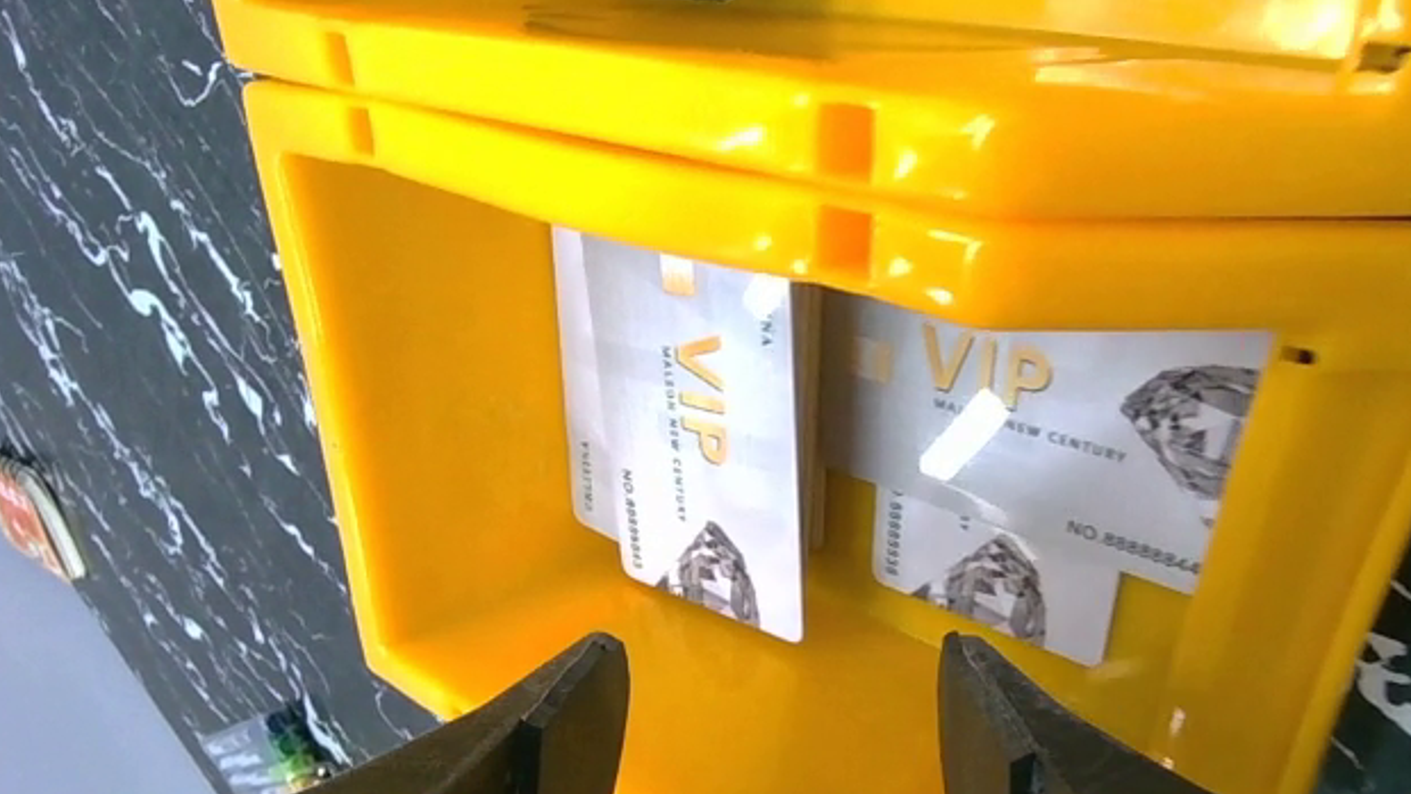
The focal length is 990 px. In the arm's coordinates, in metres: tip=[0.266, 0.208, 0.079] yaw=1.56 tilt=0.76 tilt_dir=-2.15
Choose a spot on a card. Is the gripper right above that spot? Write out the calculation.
Card: at (688, 317)
Going straight down, the gripper lands at: (984, 512)
Gap right in the image ≈ -0.052 m
Gap up in the image ≈ 0.034 m
Image right, in the arm's axes = (cos(yaw), sin(yaw)) = (cos(1.56), sin(1.56)) = (0.011, 1.000)
Image up, in the arm's axes = (-sin(yaw), cos(yaw)) = (-1.000, 0.011)
Move = gap right * image right + gap up * image up = -0.052 * (0.011, 1.000) + 0.034 * (-1.000, 0.011) = (-0.035, -0.052) m
Target = tip + move = (0.266, 0.208) + (-0.035, -0.052) = (0.231, 0.156) m
Distance to move = sqrt((-0.035)^2 + (-0.052)^2) = 0.063 m
Lined up (within 0.02 m)? 0.063 >= 0.02, so no
